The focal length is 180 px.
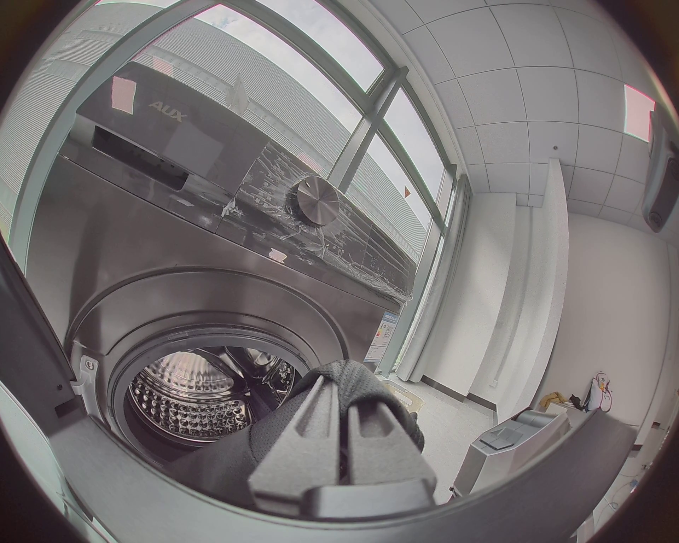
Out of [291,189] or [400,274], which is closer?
[291,189]

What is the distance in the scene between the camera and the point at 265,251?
188mm

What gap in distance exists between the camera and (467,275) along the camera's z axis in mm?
2062

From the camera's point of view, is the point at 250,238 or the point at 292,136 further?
the point at 292,136

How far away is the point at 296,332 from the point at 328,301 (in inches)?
2.50

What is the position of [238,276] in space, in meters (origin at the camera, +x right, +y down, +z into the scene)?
(-0.108, 0.007, 0.181)

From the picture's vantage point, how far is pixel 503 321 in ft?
5.550

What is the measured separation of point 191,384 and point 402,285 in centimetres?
61.1

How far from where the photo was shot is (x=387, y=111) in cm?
113.2

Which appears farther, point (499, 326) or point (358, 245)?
point (499, 326)

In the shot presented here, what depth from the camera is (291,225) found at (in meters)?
0.196

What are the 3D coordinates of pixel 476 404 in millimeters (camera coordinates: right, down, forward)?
(1641, 1619, 1556)

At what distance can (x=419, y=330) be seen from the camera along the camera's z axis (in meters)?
1.957

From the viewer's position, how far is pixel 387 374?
1.855 metres

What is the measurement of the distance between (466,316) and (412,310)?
2.400 feet

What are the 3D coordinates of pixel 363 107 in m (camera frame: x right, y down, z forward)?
(0.182, -1.234, 1.093)

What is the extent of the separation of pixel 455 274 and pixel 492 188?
145.1 cm

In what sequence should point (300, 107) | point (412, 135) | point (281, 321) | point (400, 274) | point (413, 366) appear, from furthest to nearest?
1. point (413, 366)
2. point (412, 135)
3. point (300, 107)
4. point (400, 274)
5. point (281, 321)

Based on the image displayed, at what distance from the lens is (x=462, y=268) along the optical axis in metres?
2.120

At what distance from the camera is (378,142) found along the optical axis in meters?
1.266

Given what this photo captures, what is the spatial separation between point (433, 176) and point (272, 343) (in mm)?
2452

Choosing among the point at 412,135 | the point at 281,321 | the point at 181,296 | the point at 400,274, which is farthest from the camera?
the point at 412,135

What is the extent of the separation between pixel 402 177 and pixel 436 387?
7.929ft
